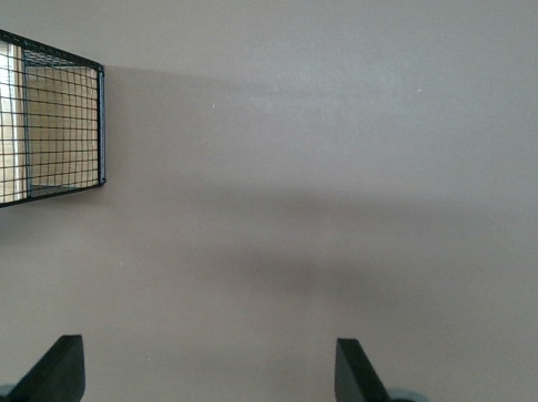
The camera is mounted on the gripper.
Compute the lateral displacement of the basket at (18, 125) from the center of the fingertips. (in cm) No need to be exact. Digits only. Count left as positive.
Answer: 20
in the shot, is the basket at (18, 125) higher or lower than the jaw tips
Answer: higher
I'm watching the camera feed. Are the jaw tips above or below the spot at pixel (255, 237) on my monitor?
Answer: below
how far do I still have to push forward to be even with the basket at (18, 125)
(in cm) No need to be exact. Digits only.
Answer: 25
